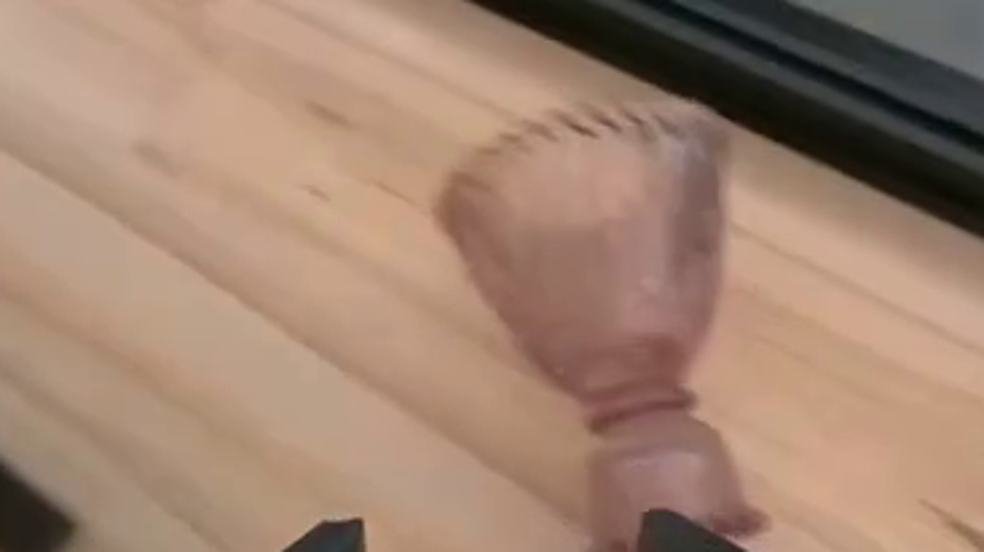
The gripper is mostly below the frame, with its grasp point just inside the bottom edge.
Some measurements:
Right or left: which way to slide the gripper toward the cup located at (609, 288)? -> right
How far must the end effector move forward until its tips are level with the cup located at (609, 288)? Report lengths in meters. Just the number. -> 0.092
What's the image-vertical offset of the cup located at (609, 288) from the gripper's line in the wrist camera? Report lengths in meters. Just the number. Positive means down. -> -0.011
